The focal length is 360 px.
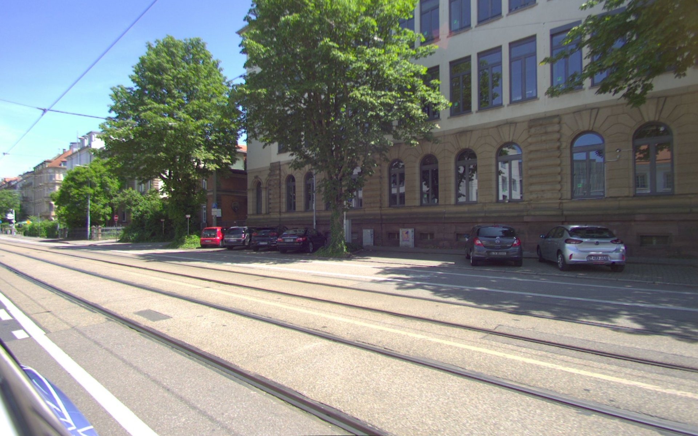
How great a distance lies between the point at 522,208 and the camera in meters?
17.6

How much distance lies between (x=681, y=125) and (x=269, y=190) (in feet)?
83.0

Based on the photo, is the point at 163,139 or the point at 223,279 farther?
the point at 163,139

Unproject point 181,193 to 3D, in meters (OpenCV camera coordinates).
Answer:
(-12.26, -1.70, 27.36)

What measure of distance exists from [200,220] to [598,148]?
36.0 meters

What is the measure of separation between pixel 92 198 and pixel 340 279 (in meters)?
44.5

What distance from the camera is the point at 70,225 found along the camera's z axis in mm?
49521

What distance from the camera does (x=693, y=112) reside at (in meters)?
13.8

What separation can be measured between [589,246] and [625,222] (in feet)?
19.0

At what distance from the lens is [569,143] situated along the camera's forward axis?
1644 centimetres

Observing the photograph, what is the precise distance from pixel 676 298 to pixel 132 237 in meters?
39.1

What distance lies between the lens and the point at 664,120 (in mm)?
14330

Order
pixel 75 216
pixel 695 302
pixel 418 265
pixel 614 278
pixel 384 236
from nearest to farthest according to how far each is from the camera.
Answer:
pixel 695 302 → pixel 614 278 → pixel 418 265 → pixel 384 236 → pixel 75 216

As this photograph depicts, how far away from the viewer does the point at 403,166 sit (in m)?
24.3

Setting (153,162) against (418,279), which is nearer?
(418,279)

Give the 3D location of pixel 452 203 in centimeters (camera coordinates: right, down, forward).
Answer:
(604, -73, 2006)

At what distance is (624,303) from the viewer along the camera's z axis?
735cm

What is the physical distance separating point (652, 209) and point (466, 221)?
7.51 meters

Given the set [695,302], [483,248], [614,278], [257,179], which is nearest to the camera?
[695,302]

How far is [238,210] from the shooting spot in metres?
39.8

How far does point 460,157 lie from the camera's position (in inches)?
793

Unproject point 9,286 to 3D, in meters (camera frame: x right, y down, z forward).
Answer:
(-9.43, 1.90, 10.23)

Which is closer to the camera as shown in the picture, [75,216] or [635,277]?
[635,277]
